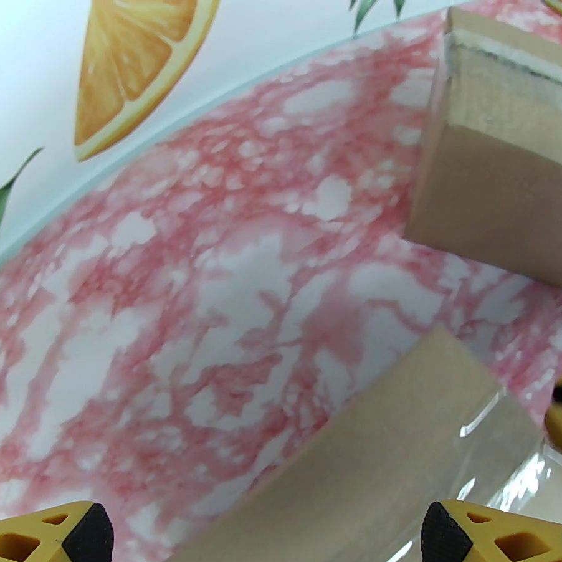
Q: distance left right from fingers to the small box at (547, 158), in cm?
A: 16.7 cm to the right, more or less.
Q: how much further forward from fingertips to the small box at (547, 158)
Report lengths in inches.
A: Roughly 5.1 in.
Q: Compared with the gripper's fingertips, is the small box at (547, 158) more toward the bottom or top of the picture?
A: The small box at (547, 158) is closer to the top edge than the gripper's fingertips.
